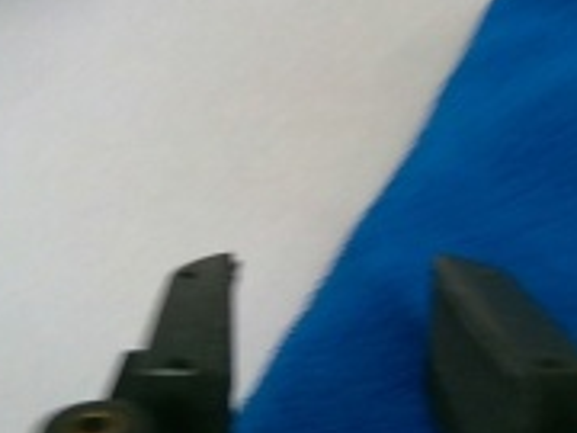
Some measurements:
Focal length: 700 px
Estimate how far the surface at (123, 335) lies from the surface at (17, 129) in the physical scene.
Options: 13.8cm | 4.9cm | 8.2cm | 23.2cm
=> 8.2cm
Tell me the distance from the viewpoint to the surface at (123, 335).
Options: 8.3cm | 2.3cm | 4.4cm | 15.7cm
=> 15.7cm
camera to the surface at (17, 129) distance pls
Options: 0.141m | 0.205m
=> 0.205m
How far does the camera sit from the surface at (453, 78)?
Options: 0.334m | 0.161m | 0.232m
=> 0.161m
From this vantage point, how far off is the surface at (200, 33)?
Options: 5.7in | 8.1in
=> 8.1in
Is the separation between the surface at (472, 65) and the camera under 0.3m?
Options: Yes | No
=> Yes
